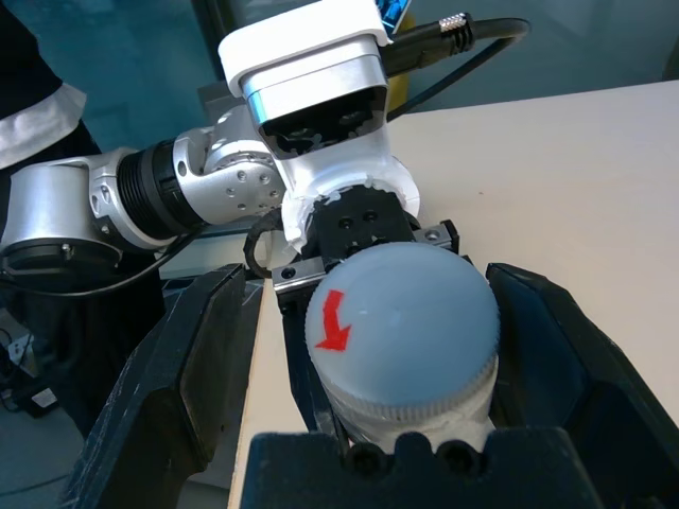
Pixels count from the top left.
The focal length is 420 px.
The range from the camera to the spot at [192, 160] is 9.9 inches.
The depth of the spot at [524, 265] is 15.0 inches.
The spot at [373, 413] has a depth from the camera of 3.8 inches.
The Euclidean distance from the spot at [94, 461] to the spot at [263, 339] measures 11.6 inches.
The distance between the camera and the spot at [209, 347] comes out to 3.6 inches.
